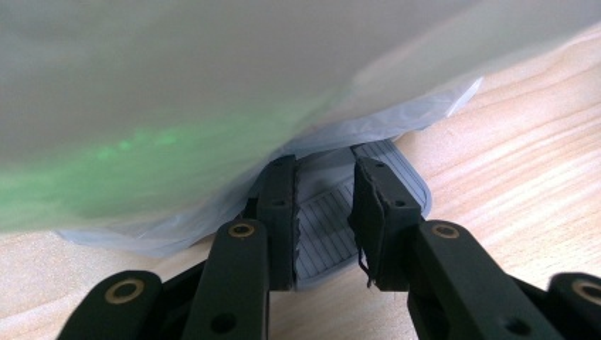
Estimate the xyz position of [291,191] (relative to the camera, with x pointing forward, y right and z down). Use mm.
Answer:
(83, -3, 6)

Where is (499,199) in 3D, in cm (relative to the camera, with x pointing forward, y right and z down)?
(13.3, 8.7, 1.3)

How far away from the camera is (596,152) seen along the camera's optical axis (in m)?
0.148

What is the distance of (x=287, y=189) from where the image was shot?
0.273 feet

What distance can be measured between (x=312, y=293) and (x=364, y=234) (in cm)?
2.8

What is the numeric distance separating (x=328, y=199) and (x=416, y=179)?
0.035 metres

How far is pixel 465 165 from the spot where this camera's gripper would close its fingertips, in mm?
74

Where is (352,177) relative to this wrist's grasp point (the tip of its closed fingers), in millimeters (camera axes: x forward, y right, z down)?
(2, 10, -5)

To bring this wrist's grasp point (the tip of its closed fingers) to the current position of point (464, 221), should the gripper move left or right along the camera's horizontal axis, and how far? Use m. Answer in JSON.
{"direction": "right", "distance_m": 0.058}

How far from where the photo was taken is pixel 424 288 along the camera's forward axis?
6.5 centimetres

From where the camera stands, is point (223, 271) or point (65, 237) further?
point (65, 237)

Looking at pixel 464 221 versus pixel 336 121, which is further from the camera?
pixel 464 221

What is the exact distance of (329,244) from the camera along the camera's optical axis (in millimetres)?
101

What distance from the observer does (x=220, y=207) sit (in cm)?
10.1

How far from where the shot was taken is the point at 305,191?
0.112 m

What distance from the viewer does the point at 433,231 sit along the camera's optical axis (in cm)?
6.8

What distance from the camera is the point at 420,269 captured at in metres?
0.067

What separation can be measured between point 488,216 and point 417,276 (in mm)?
81

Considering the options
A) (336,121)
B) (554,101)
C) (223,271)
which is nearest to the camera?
(223,271)

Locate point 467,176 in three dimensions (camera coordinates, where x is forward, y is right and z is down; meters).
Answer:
(0.139, 0.076, 0.003)

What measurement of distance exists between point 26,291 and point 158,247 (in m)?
0.057

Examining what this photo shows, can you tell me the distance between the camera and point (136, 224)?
0.097 m

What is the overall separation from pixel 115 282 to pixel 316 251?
5.8 centimetres

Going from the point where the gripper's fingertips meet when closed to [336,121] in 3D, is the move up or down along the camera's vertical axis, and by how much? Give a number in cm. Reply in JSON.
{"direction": "up", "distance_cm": 2.3}

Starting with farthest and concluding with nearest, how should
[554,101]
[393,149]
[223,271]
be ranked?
[554,101] > [393,149] > [223,271]

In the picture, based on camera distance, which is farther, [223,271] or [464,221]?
[464,221]

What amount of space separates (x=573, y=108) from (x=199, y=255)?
0.200 m
